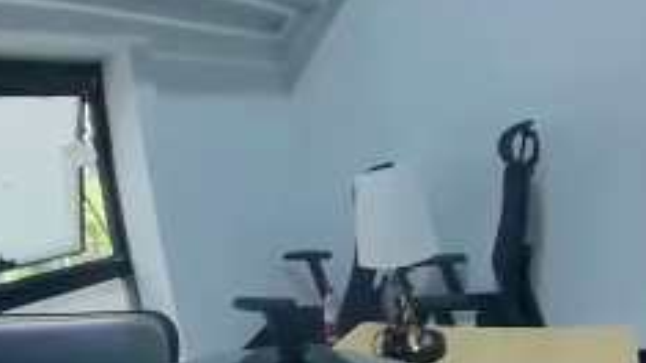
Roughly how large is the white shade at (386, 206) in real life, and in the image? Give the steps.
True size ≈ 18.2 cm
Edges: (377, 170), (401, 266)
Apparent size = √((401 − 377)² + (266 − 170)²) = 99 px
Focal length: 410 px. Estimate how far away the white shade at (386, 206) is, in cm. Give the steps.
Distance = focal length × true size ÷ apparent size = 410 × 18.2 ÷ 99 = 75.4 cm
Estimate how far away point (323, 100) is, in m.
2.228
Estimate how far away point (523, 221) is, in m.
1.224
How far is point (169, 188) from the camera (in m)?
1.662
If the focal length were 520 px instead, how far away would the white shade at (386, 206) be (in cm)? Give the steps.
Distance = focal length × true size ÷ apparent size = 520 × 18.2 ÷ 99 = 95.6 cm
